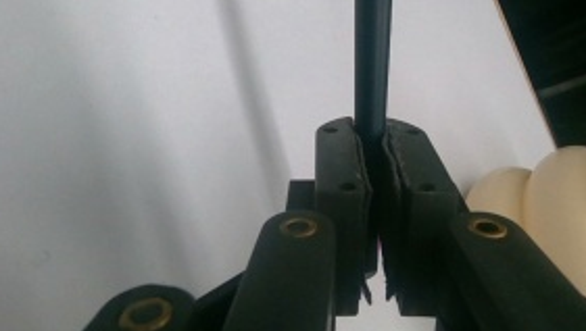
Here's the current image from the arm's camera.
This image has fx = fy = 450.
Compared with pixel (245,53), is pixel (228,250) closer to the camera? Yep.
What's the depth of pixel (74,180) in this frame? Give it in mm. A rough figure will do. Write numbers in words. One hundred six millimetres.
Give me the range from the camera to pixel (86,277). Give it in mm. A rough figure will do. Write numbers in words. One hundred two millimetres.
Of the two, pixel (351,202) and pixel (211,217), which one is farther back? Pixel (211,217).
Tell me the distance from the viewpoint to pixel (67,30). Give it in mm. A rough figure will do. Write numbers in words. One hundred fourteen millimetres.
